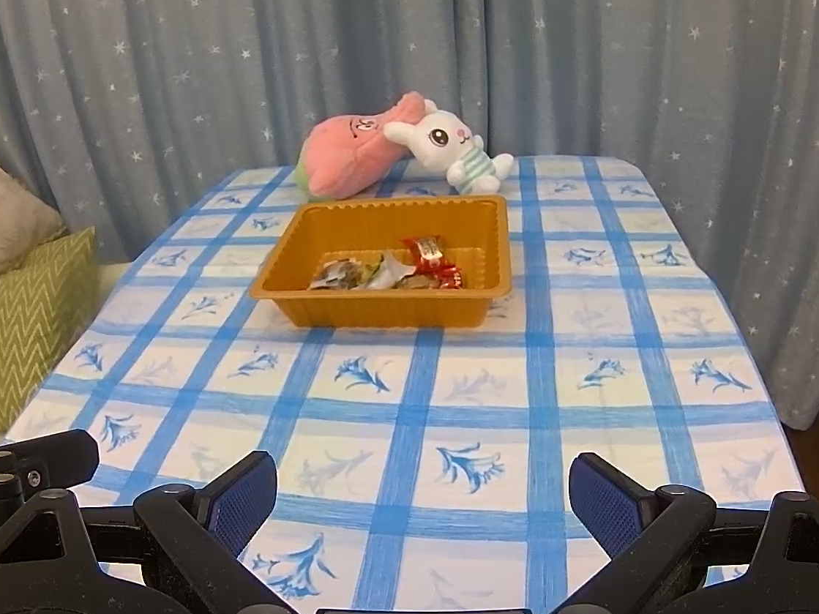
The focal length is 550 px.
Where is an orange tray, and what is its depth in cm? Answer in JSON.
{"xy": [320, 233], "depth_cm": 70.9}
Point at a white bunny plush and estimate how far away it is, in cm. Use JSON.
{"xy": [438, 141], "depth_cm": 75.5}
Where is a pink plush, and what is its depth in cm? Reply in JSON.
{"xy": [345, 154], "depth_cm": 79.1}
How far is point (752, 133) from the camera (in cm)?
93.3
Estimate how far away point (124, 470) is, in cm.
44.2
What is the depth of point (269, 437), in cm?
47.0
